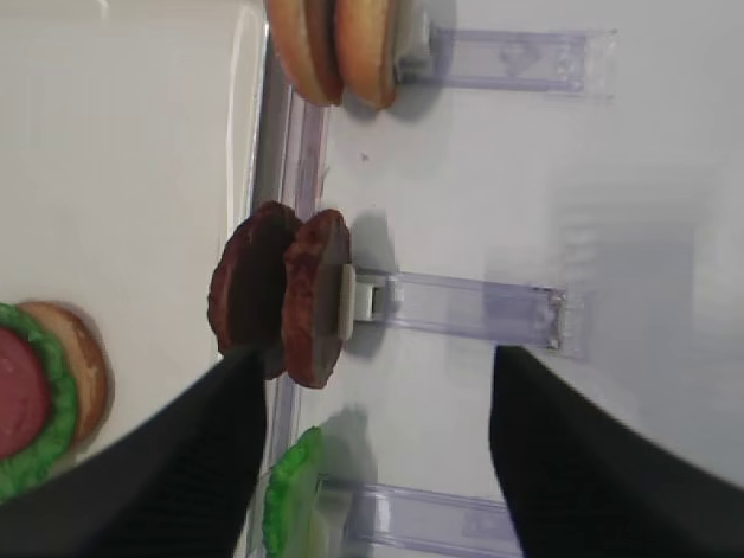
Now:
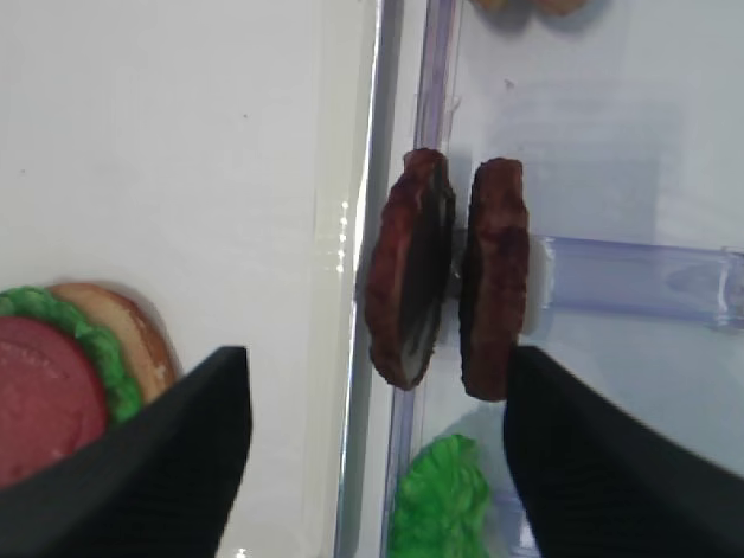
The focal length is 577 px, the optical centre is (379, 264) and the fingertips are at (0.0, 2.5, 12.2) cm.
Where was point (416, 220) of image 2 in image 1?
[245, 249]
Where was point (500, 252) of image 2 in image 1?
[295, 271]
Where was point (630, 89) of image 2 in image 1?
[455, 162]
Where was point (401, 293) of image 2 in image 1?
[227, 299]
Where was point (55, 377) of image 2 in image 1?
[10, 371]
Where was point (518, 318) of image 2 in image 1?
[307, 318]
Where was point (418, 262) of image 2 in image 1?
[253, 280]
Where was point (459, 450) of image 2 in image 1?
[311, 438]
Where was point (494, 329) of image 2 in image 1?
[293, 326]
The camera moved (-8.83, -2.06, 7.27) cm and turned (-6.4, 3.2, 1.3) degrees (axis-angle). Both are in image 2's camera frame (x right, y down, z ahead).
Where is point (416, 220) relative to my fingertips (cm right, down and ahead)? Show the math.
In image 1: (245, 249)
Lens distortion: small
With the camera's turn undone = (245, 249) rotated by (6.4, -3.2, -1.3) degrees = (208, 187)
Disparity in x = 208 - 416 = -208 px
Pixels from centre = 208 - 379 = -171 px
Depth = (focal length * move right - pixels from centre * move ahead) / disparity = (577 * (-8.83) - (-171) * 7.27) / (-208) = (-5094.91 - (-1243.17)) / (-208) = -3851.74 / (-208) = 18.5 cm
Right of the camera = (x - centre x) * depth / focal length = (416 - 379) * 18.5 / 577 = 1.2 cm
Down from the camera = (y - centre y) * depth / focal length = (220 - 264) * 18.5 / 577 = -1.4 cm
From the fingertips = (right, down, depth) - fingertips = (1.2, -1.4, 18.5) - (0.0, 2.5, 12.2) = (1.2, -3.9, 6.3) cm
Between the fingers? no
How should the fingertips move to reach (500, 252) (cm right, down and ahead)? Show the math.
In image 1: (295, 271)
Lens distortion: small
With the camera's turn undone = (295, 271) rotated by (6.4, -3.2, -1.3) degrees = (261, 208)
Disparity in x = 261 - 500 = -239 px
Pixels from centre = 261 - 379 = -118 px
Depth = (focal length * move right - pixels from centre * move ahead) / disparity = (577 * (-8.83) - (-118) * 7.27) / (-239) = (-5094.91 - (-857.86)) / (-239) = -4237.05 / (-239) = 17.7 cm
Right of the camera = (x - centre x) * depth / focal length = (500 - 379) * 17.7 / 577 = 3.7 cm
Down from the camera = (y - centre y) * depth / focal length = (252 - 264) * 17.7 / 577 = -0.4 cm
From the fingertips = (right, down, depth) - fingertips = (3.7, -0.4, 17.7) - (0.0, 2.5, 12.2) = (3.7, -2.9, 5.5) cm
Between the fingers? no
